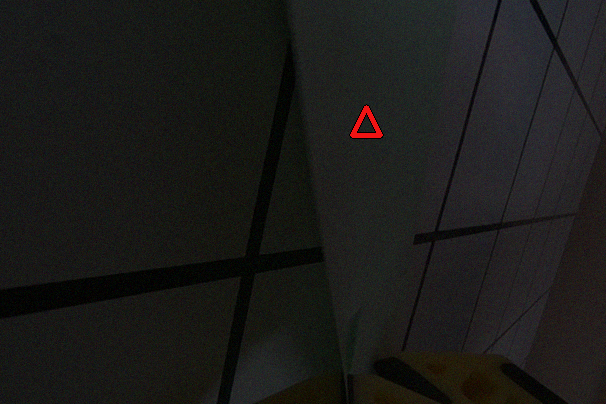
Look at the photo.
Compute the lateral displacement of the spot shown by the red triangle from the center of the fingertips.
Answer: 0.5cm to the right
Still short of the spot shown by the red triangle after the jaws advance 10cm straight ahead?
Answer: no
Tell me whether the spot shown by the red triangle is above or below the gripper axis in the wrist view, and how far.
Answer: 4.6cm up
